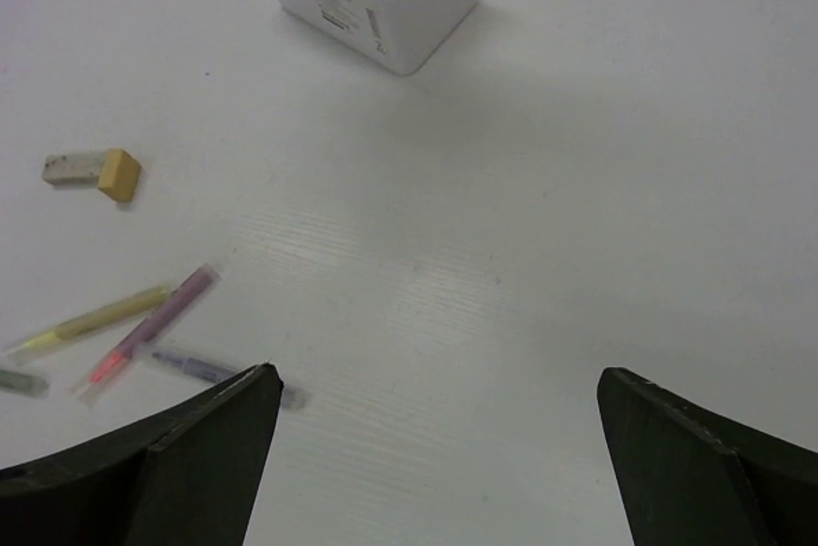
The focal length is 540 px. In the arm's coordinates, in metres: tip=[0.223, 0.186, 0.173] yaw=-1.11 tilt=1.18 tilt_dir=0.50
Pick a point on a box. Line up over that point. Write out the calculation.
Box: pixel (392, 17)
Going straight down, the gripper lands at: (475, 434)
Gap right in the image ≈ -0.043 m
Gap up in the image ≈ 0.258 m
Image right, in the arm's axes = (cos(yaw), sin(yaw)) = (cos(-1.11), sin(-1.11)) = (0.445, -0.896)
Image up, in the arm's axes = (-sin(yaw), cos(yaw)) = (0.896, 0.445)
Move = gap right · image right + gap up · image up = -0.043 · (0.445, -0.896) + 0.258 · (0.896, 0.445) = (0.212, 0.153) m
New position = tip + move = (0.223, 0.186) + (0.212, 0.153) = (0.435, 0.339) m
Distance to move = √(0.212² + 0.153²) = 0.261 m
Lined up before moving (within 0.02 m)? 0.261 ≥ 0.02, so no
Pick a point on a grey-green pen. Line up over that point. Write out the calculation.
Grey-green pen: pixel (29, 388)
Going straight down, the gripper lands at: (475, 434)
Gap right in the image ≈ -0.295 m
Gap up in the image ≈ 0.033 m
Image right, in the arm's axes = (cos(yaw), sin(yaw)) = (cos(-1.11), sin(-1.11)) = (0.445, -0.896)
Image up, in the arm's axes = (-sin(yaw), cos(yaw)) = (0.896, 0.445)
Move = gap right · image right + gap up · image up = -0.295 · (0.445, -0.896) + 0.033 · (0.896, 0.445) = (-0.102, 0.279) m
New position = tip + move = (0.223, 0.186) + (-0.102, 0.279) = (0.121, 0.465) m
Distance to move = √((-0.102)² + 0.279²) = 0.297 m
Lined up before moving (within 0.02 m)? 0.297 ≥ 0.02, so no
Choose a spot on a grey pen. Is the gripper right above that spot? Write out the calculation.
Grey pen: pixel (187, 363)
Going straight down, the gripper lands at: (475, 434)
Gap right in the image ≈ -0.186 m
Gap up in the image ≈ 0.046 m
Image right, in the arm's axes = (cos(yaw), sin(yaw)) = (cos(-1.11), sin(-1.11)) = (0.445, -0.896)
Image up, in the arm's axes = (-sin(yaw), cos(yaw)) = (0.896, 0.445)
Move = gap right · image right + gap up · image up = -0.186 · (0.445, -0.896) + 0.046 · (0.896, 0.445) = (-0.042, 0.187) m
New position = tip + move = (0.223, 0.186) + (-0.042, 0.187) = (0.181, 0.373) m
Distance to move = √((-0.042)² + 0.187²) = 0.192 m
Lined up (within 0.02 m)? 0.192 ≥ 0.02, so no
